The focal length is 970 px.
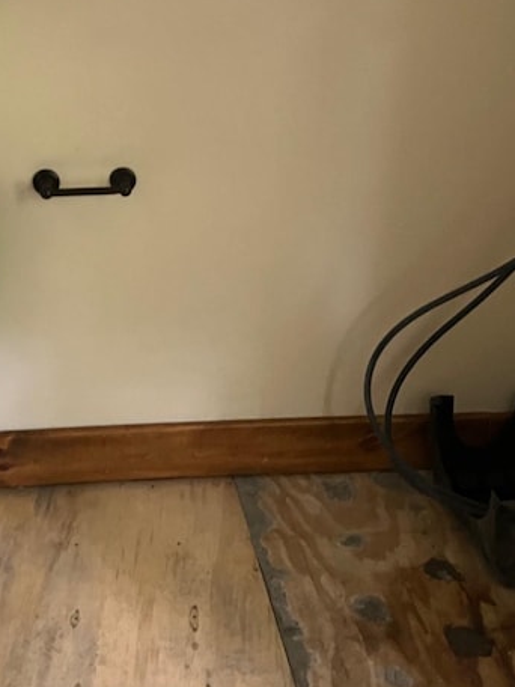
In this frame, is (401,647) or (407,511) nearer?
(401,647)

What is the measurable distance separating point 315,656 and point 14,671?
556 mm

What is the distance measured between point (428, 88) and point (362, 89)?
14cm

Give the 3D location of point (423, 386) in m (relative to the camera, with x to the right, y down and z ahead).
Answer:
(0.39, 0.10, 2.37)

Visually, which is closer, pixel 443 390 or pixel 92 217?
pixel 92 217

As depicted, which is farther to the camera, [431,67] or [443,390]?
[443,390]

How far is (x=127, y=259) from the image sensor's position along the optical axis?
207 cm

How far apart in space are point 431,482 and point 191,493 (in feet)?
1.80

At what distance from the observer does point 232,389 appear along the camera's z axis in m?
2.26

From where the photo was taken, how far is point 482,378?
7.83 feet

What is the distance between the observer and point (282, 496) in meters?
2.29

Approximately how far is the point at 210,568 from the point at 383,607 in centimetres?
36

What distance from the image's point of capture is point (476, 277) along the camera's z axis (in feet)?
7.39

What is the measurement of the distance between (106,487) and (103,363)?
302mm

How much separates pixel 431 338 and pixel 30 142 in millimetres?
995

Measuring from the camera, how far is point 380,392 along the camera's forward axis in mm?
2361

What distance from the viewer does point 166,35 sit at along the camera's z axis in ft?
6.15

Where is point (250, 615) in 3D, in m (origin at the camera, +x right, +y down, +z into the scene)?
(-0.02, 0.53, 1.95)

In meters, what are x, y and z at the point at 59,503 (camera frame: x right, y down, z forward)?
(-0.45, 0.36, 2.20)

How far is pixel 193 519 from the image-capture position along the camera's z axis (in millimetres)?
2190

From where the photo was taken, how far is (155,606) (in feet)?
6.42
